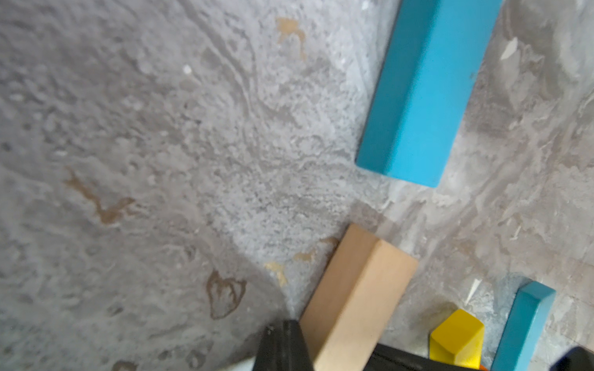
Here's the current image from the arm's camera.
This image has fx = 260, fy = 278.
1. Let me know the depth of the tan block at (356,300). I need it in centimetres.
I'd estimate 8.9 cm.
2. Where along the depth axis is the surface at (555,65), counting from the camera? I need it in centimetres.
Approximately 14.9 cm.
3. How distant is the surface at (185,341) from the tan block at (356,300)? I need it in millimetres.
My estimate is 55 mm.
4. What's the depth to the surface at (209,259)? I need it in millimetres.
75 mm or so.
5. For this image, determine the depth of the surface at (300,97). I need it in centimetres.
I'd estimate 7.6 cm.
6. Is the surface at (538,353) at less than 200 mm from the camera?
no
